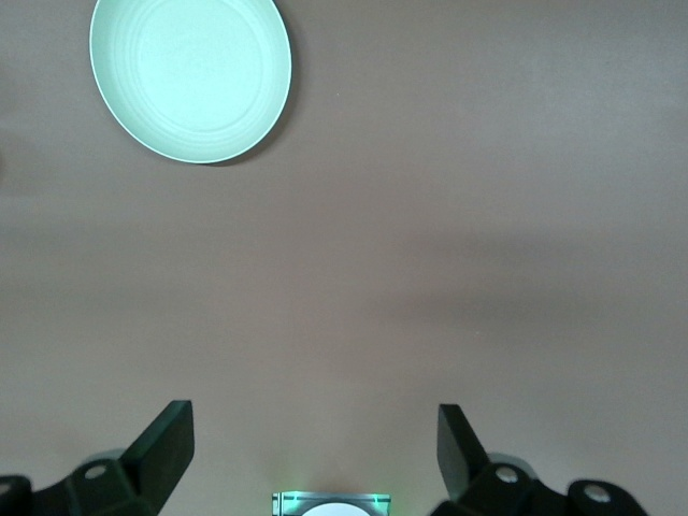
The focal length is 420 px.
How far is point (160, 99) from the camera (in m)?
0.503
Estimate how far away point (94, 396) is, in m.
0.619
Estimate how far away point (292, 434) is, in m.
0.640
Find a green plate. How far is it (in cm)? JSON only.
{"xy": [189, 76], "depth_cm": 49.8}
